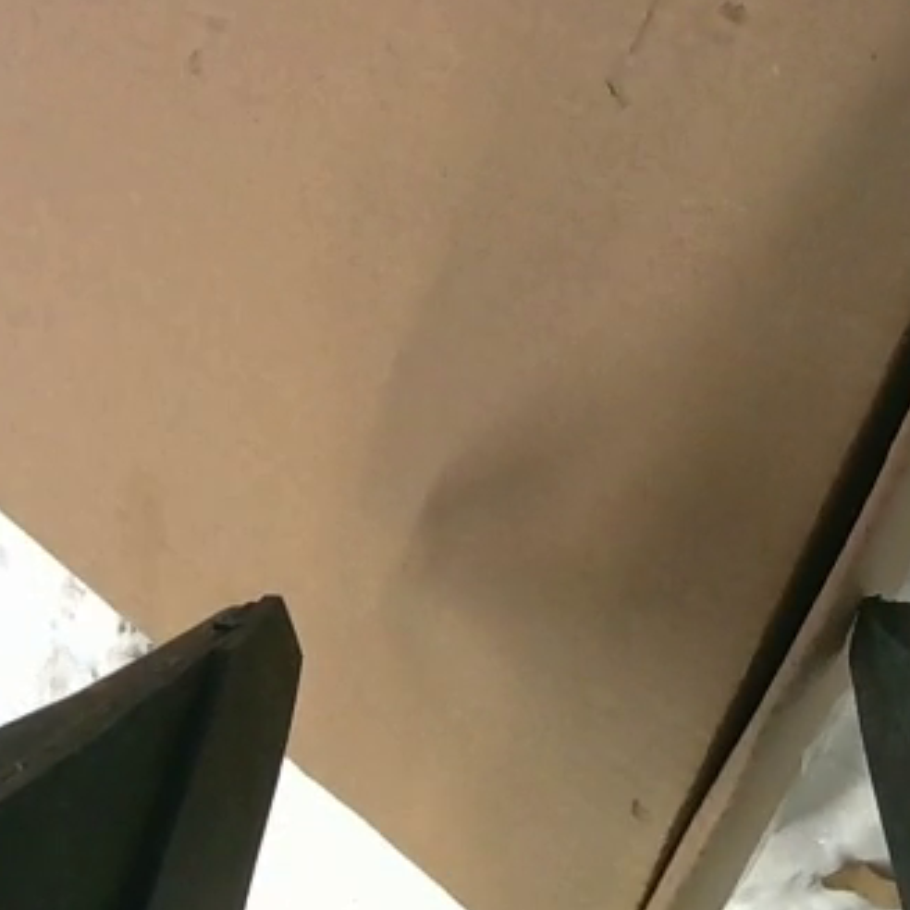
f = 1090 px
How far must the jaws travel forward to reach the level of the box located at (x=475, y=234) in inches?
About 1.4 inches.
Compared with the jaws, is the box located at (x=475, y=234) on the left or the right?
Left.
